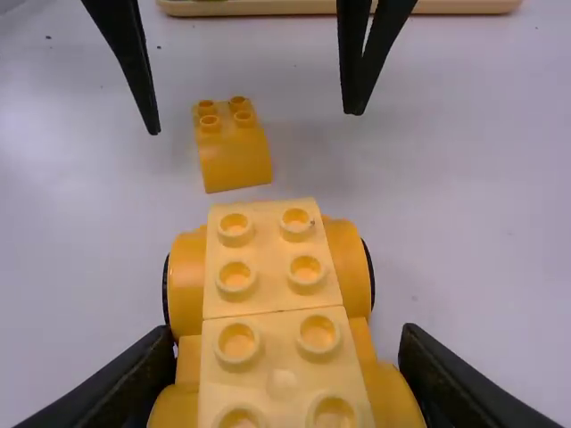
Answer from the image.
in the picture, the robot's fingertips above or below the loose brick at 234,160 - Below.
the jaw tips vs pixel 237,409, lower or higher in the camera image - Higher.
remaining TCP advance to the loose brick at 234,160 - 0.08 meters.
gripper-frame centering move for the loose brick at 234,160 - 0.02 meters to the left, 0.03 meters up.
